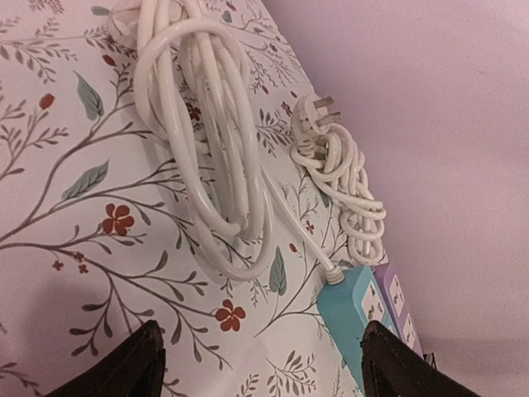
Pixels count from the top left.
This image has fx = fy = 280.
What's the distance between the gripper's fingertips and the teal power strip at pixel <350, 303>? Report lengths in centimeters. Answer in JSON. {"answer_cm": 10.8}
